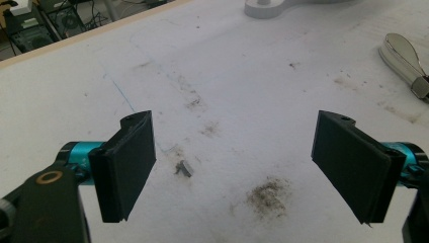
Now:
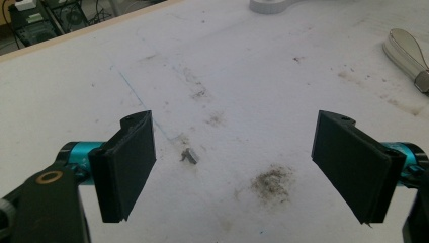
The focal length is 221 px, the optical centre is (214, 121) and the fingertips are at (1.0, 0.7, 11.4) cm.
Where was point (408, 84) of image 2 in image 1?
[405, 90]
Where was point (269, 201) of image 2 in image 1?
[266, 216]
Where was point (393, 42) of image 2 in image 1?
[389, 46]
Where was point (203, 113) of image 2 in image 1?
[198, 123]
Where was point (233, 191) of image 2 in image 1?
[228, 206]
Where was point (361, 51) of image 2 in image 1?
[357, 56]
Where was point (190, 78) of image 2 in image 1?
[185, 86]
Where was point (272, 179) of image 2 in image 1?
[268, 192]
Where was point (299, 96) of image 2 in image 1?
[296, 104]
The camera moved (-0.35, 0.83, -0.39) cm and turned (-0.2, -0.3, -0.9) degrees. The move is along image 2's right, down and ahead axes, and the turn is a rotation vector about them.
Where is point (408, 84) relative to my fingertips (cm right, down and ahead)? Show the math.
Same point in image 1: (405, 90)
Lens distortion: small
With the camera's turn undone = (405, 90) rotated by (0.2, 0.3, 0.9) degrees = (408, 92)
Disparity in y = 92 - 84 = 8 px, too small to triangulate
Estimated depth: about 21.2 cm
Right of the camera: about 18.9 cm
Down from the camera: about -3.6 cm
Offset = (right, down, depth) - fingertips = (18.9, -3.6, 21.2) - (1.0, 0.7, 11.4) = (17.9, -4.3, 9.8) cm
Between the fingers? no
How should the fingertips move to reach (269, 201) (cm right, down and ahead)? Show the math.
Same point in image 1: (266, 216)
Lens distortion: small
With the camera's turn undone = (266, 216) rotated by (0.2, 0.3, 0.9) degrees = (266, 216)
Disparity in y = 216 - 201 = 15 px
Pixels from centre = 216 - 121 = 95 px
Depth = (focal length * move down - pixels from centre * move ahead) / disparity = (221 * 0.83 - 95 * (-0.39)) / 15 = (183.43 - (-37.05)) / 15 = 220.48 / 15 = 14.7 cm
Right of the camera = (x - centre x) * depth / focal length = (269 - 214) * 14.7 / 221 = 3.7 cm
Down from the camera = (y - centre y) * depth / focal length = (201 - 121) * 14.7 / 221 = 5.3 cm
Offset = (right, down, depth) - fingertips = (3.7, 5.3, 14.7) - (1.0, 0.7, 11.4) = (2.7, 4.6, 3.3) cm
Between the fingers? no
